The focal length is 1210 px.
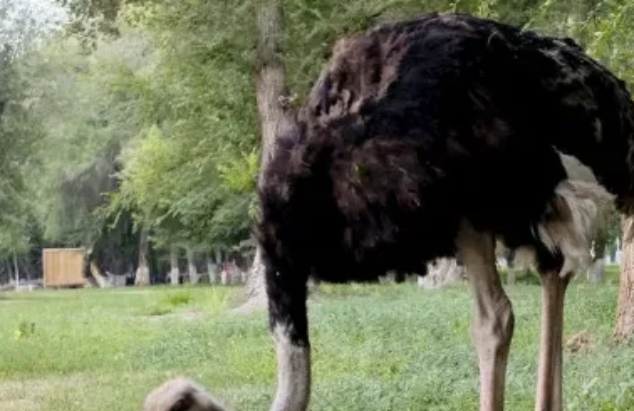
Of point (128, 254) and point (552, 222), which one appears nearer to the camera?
point (552, 222)

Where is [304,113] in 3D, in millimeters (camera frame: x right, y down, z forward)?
(-45, -334, 4379)

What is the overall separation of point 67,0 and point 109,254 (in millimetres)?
36393

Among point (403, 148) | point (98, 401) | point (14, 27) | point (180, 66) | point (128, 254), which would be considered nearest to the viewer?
point (403, 148)

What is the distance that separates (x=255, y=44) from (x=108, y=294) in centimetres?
1589

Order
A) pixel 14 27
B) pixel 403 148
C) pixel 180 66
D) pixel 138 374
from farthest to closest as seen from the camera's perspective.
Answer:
pixel 14 27, pixel 180 66, pixel 138 374, pixel 403 148

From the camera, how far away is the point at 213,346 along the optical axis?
1178 cm

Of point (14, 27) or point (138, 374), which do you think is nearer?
point (138, 374)

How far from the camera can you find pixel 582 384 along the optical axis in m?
7.11

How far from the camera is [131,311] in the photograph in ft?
68.1

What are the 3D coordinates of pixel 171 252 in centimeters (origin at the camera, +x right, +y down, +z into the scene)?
(-590, 191, 4947)

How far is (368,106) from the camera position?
13.6 feet

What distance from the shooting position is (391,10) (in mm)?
21524

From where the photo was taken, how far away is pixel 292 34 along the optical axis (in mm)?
20243

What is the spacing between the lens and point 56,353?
1245 cm

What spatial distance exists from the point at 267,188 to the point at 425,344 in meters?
6.64

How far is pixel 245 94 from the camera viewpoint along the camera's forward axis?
21.3 meters

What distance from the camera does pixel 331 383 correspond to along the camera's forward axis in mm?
8238

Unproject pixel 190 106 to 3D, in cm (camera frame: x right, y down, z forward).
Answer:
(-237, -186, 2275)

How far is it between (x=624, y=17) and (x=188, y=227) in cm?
3174

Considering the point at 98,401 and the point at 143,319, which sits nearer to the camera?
the point at 98,401

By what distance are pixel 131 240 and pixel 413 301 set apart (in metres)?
36.9

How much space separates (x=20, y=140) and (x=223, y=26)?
18317 mm
